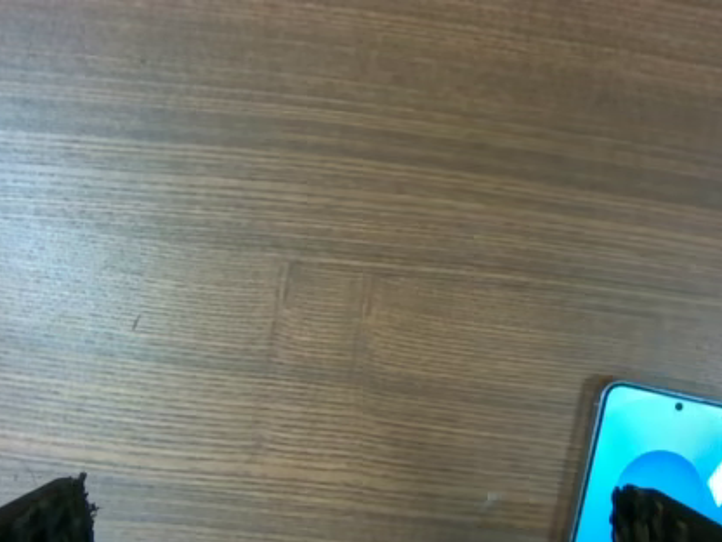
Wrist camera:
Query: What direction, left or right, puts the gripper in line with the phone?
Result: right
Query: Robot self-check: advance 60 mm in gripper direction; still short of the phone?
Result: Yes.
